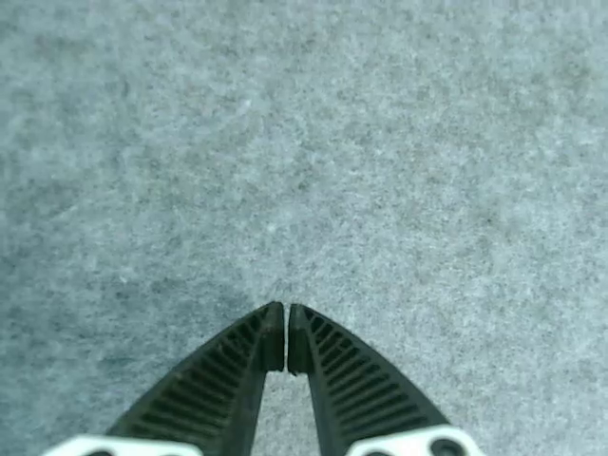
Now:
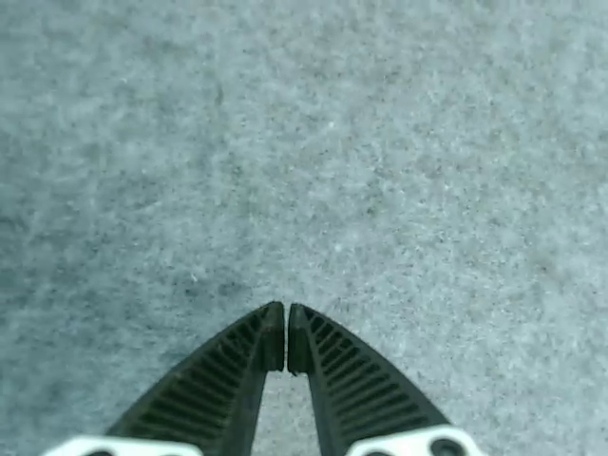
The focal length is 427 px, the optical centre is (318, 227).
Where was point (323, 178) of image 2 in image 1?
[247, 159]
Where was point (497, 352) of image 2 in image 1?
[450, 311]
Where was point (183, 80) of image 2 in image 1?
[85, 76]
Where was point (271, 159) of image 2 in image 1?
[190, 146]
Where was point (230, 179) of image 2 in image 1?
[148, 172]
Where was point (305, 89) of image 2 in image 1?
[217, 70]
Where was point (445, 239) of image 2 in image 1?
[383, 205]
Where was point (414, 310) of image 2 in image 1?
[359, 280]
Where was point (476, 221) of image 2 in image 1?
[413, 182]
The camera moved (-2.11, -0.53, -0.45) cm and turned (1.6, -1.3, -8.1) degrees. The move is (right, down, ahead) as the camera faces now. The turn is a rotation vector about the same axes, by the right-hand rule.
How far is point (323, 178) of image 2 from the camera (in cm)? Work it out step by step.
In image 1: (247, 159)
Lens distortion: small
With the camera's turn undone = (247, 159) rotated by (-1.6, 1.3, 8.1) degrees = (267, 163)
Shift in x = 267 - 323 = -56 px
Pixels from centre = 267 - 318 = -51 px
Depth = (focal length · move right - pixels from centre · move ahead) / shift = (427 · (-2.11) - (-51) · (-0.45)) / (-56) = (-900.97 - 22.95) / (-56) = -923.92 / (-56) = 16.5 cm
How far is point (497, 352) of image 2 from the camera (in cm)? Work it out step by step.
In image 1: (450, 311)
Lens distortion: small
With the camera's turn undone = (450, 311) rotated by (-1.6, 1.3, 8.1) degrees = (447, 343)
Shift in x = 447 - 497 = -50 px
Pixels from centre = 447 - 318 = 129 px
Depth = (focal length · move right - pixels from centre · move ahead) / shift = (427 · (-2.11) - 129 · (-0.45)) / (-50) = (-900.97 - (-58.05)) / (-50) = -842.92 / (-50) = 16.9 cm
